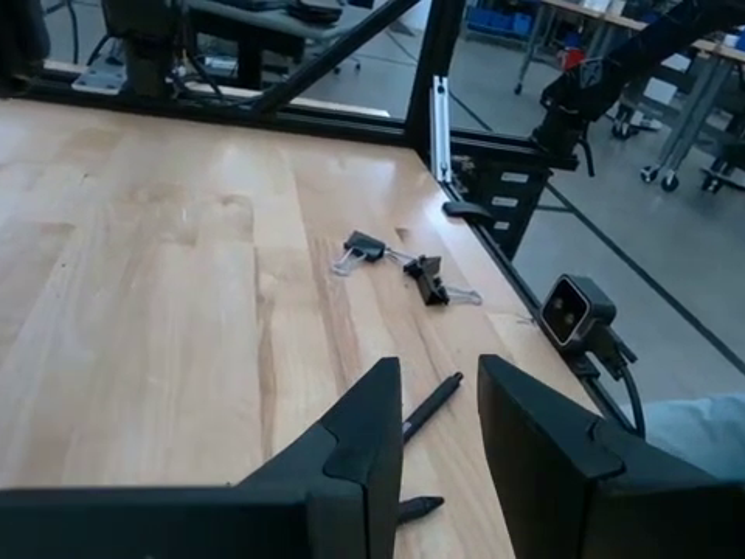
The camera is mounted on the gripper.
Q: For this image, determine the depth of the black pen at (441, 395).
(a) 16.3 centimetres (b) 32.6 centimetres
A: b
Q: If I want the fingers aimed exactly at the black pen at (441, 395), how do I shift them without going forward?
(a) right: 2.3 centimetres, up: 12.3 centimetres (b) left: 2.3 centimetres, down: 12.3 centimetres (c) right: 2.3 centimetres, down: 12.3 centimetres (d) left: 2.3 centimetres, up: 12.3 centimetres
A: c
